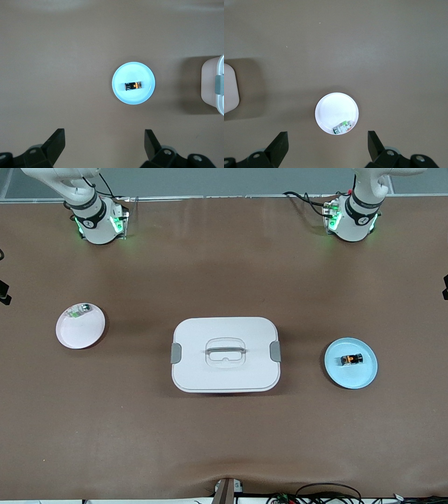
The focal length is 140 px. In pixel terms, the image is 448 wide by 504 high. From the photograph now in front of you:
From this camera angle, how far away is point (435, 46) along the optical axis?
56.9cm

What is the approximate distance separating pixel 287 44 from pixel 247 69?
201 mm

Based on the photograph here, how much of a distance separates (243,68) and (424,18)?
2.576ft

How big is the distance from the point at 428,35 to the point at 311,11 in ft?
1.63

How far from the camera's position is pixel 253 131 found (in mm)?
593

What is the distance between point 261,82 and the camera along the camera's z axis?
573 millimetres

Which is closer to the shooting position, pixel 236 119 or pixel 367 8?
pixel 367 8

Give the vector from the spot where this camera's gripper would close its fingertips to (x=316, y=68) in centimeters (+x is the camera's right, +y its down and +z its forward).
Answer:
(-7.3, -12.8, 40.7)

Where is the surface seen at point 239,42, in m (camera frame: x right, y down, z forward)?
(-0.402, -0.175, 0.554)

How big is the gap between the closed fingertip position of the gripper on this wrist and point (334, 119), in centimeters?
43.5

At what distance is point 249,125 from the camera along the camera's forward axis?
59.0 cm

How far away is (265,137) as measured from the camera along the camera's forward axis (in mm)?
597

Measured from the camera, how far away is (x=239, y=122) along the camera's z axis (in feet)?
1.93

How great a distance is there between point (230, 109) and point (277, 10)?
43.5cm

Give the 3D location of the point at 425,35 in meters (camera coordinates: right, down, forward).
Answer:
(0.374, -0.206, 0.564)

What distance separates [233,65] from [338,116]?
497 millimetres

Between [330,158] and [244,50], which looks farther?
[330,158]

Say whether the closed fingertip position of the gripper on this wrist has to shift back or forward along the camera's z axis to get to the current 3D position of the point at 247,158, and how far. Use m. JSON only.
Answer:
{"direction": "back", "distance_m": 0.062}

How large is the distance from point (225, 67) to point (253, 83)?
0.367ft

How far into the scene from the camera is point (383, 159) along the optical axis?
3.81 inches

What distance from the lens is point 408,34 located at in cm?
56.3

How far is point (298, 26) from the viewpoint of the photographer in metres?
0.55

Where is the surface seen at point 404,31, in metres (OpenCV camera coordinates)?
(0.284, -0.221, 0.561)

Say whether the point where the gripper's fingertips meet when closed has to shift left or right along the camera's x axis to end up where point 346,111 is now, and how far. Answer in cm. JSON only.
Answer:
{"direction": "right", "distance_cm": 5.2}

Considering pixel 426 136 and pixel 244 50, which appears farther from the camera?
pixel 426 136
